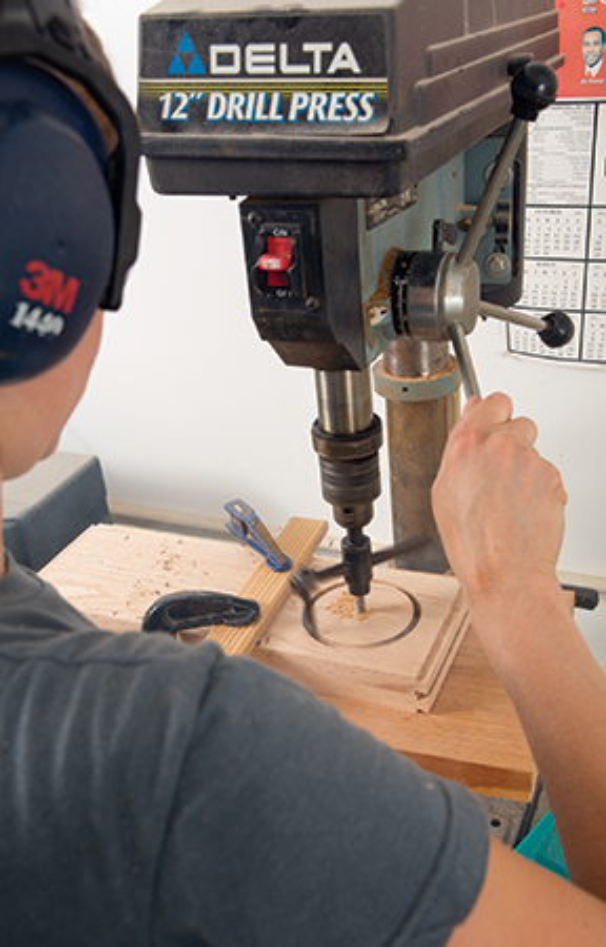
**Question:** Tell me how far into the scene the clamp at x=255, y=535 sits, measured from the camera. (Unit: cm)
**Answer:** 128.0 centimetres

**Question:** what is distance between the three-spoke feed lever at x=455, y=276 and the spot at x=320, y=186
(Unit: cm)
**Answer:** 15.8 centimetres

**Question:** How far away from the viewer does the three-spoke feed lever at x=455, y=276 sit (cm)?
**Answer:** 98.6 centimetres

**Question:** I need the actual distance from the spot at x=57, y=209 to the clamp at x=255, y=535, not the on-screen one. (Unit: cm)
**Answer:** 63.8 centimetres

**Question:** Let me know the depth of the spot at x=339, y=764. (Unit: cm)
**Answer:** 68.0 centimetres

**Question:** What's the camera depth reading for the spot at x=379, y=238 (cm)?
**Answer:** 96.9 centimetres

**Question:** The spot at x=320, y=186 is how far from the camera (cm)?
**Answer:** 87.4 centimetres

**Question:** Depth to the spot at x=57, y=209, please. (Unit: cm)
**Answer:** 67.9 centimetres

